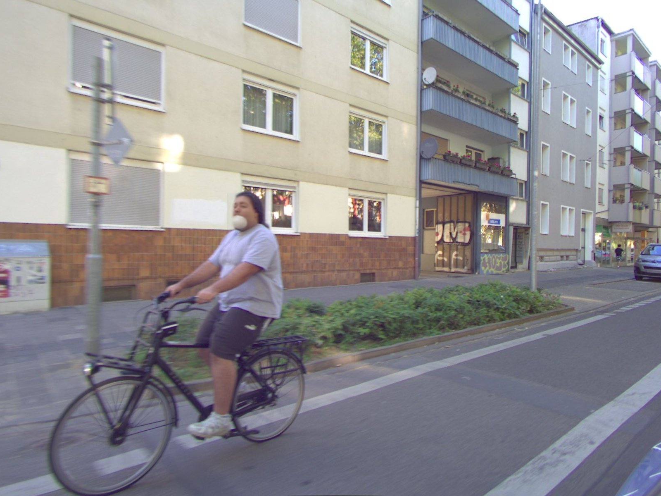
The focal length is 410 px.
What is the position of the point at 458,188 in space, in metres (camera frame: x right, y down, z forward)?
(6.04, -2.69, 19.21)

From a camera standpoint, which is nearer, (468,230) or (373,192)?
(373,192)

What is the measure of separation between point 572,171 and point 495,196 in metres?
10.5

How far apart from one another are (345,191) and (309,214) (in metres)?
1.74

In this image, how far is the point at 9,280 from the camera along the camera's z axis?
7.81 m

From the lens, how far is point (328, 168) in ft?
43.3

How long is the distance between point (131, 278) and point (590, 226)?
3050cm

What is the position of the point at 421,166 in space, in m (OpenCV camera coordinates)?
(3.61, -3.11, 16.23)

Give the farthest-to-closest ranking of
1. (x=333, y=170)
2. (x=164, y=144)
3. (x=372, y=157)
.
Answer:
(x=372, y=157)
(x=333, y=170)
(x=164, y=144)

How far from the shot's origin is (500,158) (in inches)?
821

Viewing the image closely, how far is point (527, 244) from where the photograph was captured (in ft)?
74.1

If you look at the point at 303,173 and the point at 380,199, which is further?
the point at 380,199

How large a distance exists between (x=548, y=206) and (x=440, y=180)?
10.9 meters

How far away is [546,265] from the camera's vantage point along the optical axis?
23668 mm

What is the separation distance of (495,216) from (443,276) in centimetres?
554

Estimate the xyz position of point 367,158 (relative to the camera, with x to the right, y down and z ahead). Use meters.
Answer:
(1.30, -3.02, 14.37)

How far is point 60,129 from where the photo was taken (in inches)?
334

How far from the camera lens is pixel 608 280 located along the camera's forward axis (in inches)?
706

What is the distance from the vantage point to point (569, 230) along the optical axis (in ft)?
84.9

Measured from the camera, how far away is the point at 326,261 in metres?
13.2

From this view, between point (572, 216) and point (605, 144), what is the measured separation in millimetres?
8456

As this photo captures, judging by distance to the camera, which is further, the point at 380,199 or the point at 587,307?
the point at 380,199

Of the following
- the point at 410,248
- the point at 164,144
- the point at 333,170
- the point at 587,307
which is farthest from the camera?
the point at 410,248
